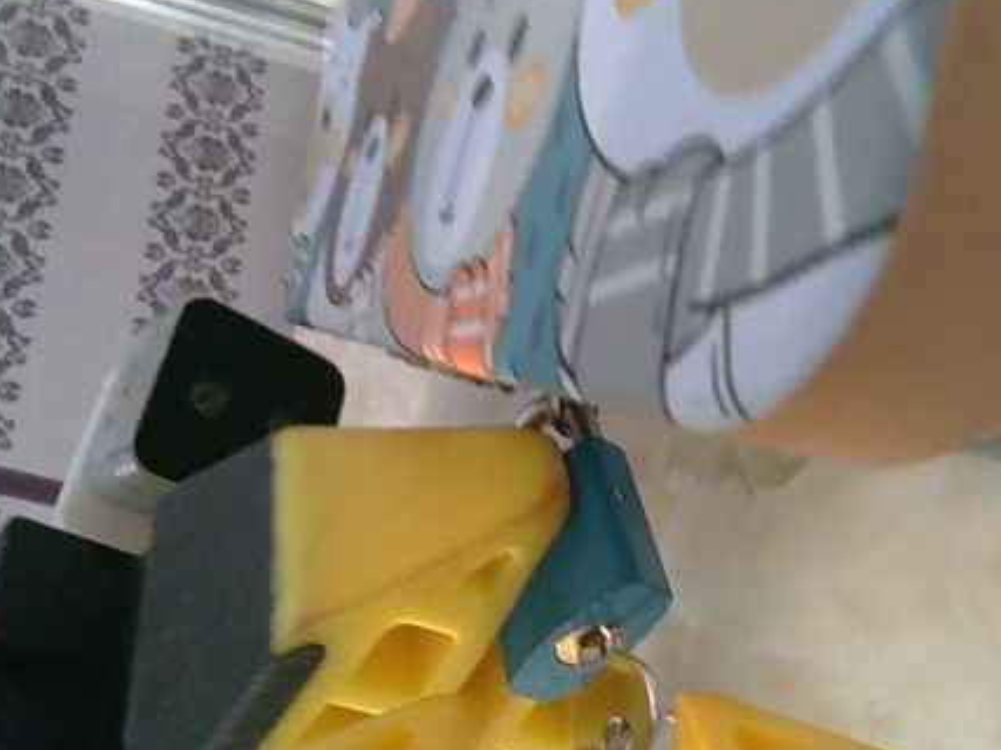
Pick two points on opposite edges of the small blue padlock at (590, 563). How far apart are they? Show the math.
True size ≈ 3.1 cm
Edge pixels: (581, 686), (601, 439)
Size in pixels = √((601 − 581)² + (686 − 439)²) = 248 px
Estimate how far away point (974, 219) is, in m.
0.045
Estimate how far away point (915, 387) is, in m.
0.049
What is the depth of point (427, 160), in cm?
10.9
